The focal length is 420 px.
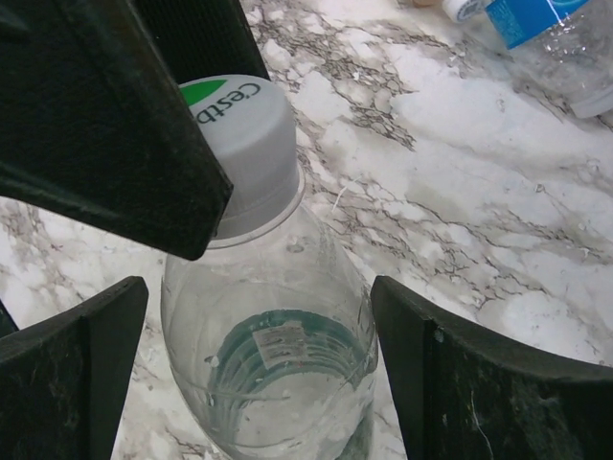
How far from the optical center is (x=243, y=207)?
0.073 metres

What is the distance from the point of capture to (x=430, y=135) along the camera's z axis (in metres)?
0.370

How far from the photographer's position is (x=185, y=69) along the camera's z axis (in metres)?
0.090

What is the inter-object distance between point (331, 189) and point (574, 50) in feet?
0.661

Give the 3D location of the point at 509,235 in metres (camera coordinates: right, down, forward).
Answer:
(0.159, 0.004, 0.340)

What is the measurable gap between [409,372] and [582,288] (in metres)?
0.277

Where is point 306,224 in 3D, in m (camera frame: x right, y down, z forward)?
(0.000, -0.001, 0.098)

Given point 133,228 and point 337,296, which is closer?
point 133,228

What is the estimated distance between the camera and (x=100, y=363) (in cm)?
10.5

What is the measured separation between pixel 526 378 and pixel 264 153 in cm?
5.2

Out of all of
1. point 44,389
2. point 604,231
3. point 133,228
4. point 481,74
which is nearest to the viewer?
point 133,228

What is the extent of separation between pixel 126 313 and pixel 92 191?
80mm

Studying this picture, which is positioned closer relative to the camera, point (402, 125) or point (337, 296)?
point (337, 296)

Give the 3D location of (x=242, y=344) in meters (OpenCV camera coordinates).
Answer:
(-0.015, 0.027, 0.096)

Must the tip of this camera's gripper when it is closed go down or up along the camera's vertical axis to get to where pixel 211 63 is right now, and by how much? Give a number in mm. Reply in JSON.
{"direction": "up", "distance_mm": 55}

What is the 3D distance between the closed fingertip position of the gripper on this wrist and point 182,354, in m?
0.048

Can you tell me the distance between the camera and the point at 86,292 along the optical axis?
14.83 inches

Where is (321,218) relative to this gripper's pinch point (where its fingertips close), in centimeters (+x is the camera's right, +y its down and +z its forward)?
(3.0, -2.9, 21.5)

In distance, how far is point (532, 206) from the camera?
34.4 centimetres

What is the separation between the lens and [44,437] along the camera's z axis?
79 mm

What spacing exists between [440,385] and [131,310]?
94 millimetres

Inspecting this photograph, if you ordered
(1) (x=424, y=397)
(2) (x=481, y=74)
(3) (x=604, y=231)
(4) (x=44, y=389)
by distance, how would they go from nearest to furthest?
(4) (x=44, y=389) → (1) (x=424, y=397) → (3) (x=604, y=231) → (2) (x=481, y=74)

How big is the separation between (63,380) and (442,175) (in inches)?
12.98

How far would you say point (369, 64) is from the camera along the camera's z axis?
1.299ft

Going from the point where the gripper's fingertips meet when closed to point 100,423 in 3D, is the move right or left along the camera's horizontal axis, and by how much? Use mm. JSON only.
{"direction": "left", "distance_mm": 36}

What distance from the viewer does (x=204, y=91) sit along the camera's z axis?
0.248ft

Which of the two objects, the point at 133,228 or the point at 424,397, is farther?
the point at 424,397
